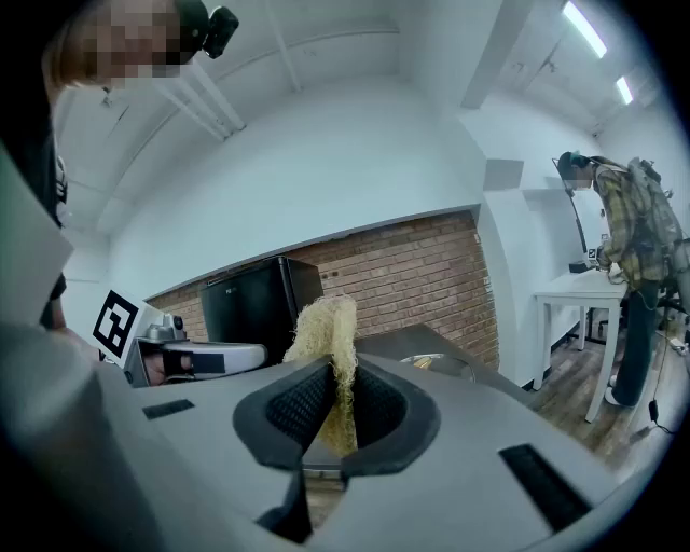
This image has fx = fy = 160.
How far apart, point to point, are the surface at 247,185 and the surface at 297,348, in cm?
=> around 136.3cm
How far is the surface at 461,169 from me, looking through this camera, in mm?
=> around 886mm
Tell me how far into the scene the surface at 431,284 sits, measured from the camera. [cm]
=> around 99.1cm
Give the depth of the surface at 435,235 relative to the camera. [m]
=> around 1.011m
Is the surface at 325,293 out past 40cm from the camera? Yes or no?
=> yes
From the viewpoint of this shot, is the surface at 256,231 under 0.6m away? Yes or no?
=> no
